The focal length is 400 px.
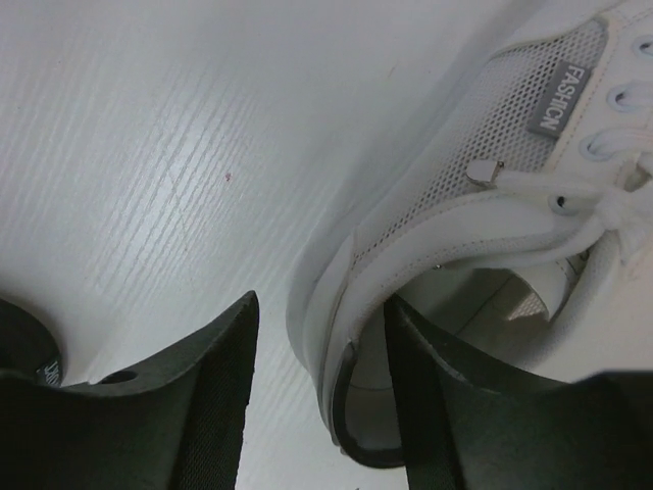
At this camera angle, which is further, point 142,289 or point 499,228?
point 142,289

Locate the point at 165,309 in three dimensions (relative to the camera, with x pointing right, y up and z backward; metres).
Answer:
(-0.076, -0.031, -0.191)

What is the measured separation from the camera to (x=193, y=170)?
0.587 feet

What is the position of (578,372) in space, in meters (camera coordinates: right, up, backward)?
(0.130, -0.065, -0.203)

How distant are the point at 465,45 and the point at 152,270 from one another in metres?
0.17

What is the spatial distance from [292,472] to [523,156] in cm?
18.7

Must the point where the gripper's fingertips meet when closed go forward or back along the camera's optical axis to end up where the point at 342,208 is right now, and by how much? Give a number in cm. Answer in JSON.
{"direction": "forward", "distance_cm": 3.5}

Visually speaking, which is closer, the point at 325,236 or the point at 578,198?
the point at 578,198

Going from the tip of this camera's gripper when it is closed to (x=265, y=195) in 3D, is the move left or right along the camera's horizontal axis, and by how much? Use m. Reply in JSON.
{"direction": "left", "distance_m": 0.025}

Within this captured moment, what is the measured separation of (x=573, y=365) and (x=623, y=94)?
0.457ft

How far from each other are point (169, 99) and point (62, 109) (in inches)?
1.86

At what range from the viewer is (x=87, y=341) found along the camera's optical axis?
19.3 cm

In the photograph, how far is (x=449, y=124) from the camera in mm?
144

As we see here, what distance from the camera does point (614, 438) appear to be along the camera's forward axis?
1.35 inches

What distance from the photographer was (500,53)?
0.482 feet

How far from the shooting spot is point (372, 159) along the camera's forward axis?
180 mm

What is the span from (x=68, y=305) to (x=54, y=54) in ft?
0.37

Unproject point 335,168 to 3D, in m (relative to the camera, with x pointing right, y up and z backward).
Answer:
(0.005, 0.035, -0.180)

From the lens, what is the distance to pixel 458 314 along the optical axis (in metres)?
0.19

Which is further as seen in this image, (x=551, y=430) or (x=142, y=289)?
(x=142, y=289)

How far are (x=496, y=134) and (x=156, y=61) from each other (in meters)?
0.14

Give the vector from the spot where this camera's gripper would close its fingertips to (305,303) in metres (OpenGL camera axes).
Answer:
(-0.007, -0.007, -0.041)

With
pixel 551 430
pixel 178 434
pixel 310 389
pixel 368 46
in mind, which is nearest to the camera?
pixel 551 430

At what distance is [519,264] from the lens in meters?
0.12

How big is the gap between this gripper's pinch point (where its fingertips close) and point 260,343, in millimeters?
61

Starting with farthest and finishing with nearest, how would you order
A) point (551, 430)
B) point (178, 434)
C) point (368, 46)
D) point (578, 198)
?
point (368, 46), point (578, 198), point (178, 434), point (551, 430)

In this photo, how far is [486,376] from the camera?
0.243ft
